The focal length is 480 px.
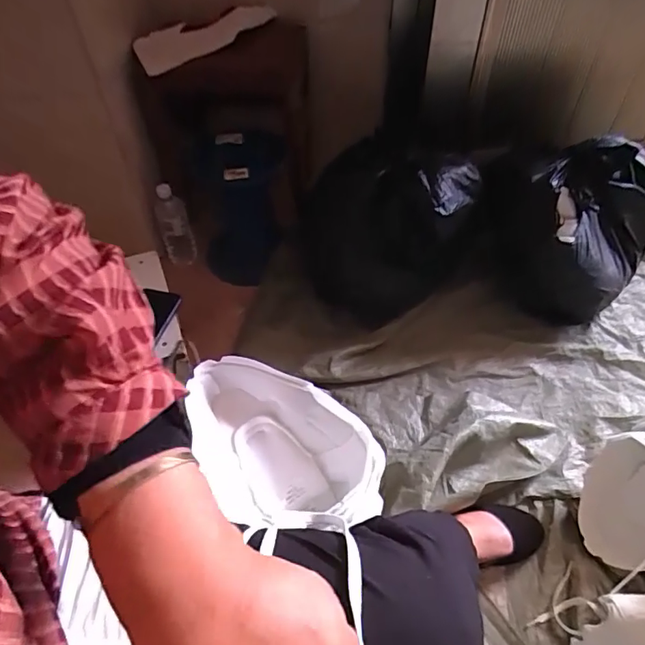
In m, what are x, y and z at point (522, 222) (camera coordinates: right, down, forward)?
(0.396, -0.199, 0.959)

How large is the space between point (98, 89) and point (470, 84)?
87.2 cm

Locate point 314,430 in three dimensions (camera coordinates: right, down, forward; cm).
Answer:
(-0.9, 12.6, 56.2)

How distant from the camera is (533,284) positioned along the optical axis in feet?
3.29

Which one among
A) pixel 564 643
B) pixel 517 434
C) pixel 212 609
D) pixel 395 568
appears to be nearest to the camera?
pixel 212 609

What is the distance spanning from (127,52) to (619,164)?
1000 millimetres

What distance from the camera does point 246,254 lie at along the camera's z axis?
1199mm

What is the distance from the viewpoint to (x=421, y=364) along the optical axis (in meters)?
0.99

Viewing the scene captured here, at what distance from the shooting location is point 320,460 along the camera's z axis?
57.4cm

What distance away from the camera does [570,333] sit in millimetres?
1031

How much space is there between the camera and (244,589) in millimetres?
228

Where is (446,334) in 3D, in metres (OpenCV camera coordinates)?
(0.264, 0.025, 1.029)

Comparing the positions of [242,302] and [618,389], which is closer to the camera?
[618,389]

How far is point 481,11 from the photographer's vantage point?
3.568 ft

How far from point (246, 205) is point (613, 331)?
86.8 centimetres

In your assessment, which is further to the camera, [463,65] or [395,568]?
[463,65]

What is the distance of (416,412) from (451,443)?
0.492ft

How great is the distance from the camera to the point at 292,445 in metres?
0.56

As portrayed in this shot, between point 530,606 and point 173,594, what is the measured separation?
702mm

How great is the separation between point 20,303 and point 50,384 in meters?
0.05

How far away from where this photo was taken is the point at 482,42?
3.725ft

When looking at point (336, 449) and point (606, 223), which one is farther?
point (606, 223)

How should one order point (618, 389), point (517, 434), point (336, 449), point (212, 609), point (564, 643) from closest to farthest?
point (212, 609)
point (336, 449)
point (564, 643)
point (517, 434)
point (618, 389)
